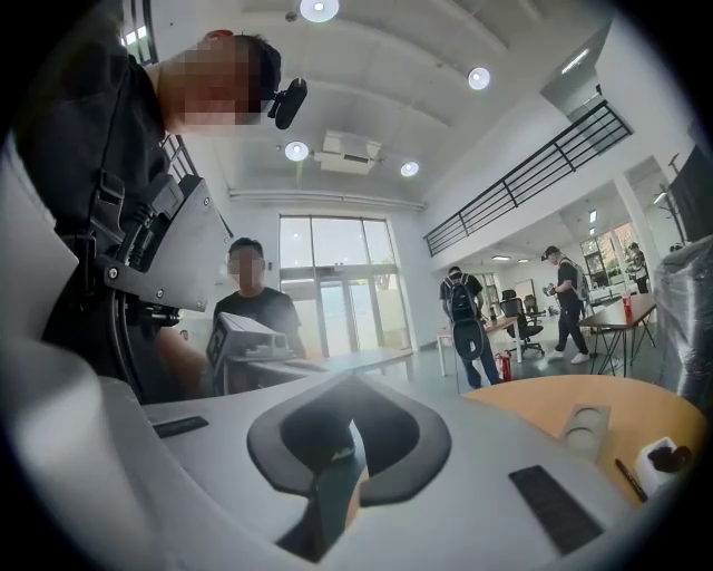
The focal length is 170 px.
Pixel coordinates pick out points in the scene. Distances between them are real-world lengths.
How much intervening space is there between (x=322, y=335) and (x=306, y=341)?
22.84 inches

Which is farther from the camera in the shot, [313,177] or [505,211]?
[313,177]

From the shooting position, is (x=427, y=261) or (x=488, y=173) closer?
(x=488, y=173)

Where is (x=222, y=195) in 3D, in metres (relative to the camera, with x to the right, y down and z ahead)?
(-4.319, -2.812, 4.203)

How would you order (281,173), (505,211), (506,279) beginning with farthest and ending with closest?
(506,279) > (281,173) > (505,211)

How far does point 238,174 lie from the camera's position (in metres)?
4.81

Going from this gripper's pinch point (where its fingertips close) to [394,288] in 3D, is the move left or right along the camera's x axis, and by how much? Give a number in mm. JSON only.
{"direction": "right", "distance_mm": 1631}

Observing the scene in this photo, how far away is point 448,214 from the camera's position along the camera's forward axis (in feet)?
20.38

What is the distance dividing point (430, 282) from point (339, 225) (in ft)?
15.40

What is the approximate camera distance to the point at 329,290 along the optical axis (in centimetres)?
606.2

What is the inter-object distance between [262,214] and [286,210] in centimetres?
95.8

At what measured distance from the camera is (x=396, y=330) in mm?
6537

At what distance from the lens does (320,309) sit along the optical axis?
581.6 centimetres

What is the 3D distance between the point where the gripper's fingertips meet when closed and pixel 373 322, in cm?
642.8

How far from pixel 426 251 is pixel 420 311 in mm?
2859

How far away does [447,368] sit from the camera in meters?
3.66

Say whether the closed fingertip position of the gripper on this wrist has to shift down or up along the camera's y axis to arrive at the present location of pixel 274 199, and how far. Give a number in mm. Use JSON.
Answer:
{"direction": "up", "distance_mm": 3150}

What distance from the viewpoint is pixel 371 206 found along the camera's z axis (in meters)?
7.09

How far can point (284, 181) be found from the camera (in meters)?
5.68

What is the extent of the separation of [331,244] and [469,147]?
659.6 cm

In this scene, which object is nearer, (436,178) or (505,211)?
(505,211)

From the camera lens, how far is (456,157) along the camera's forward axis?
518.7 centimetres

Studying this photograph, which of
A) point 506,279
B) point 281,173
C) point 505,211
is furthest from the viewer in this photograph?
point 506,279

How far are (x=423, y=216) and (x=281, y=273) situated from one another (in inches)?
272.51

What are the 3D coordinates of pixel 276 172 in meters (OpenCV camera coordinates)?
(-3.126, -4.353, 5.553)

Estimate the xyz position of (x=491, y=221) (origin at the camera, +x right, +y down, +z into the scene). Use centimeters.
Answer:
(443.2, -201.7, 444.7)

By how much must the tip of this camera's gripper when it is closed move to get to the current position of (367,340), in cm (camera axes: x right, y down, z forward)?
(40.5, 209.9, 595.9)
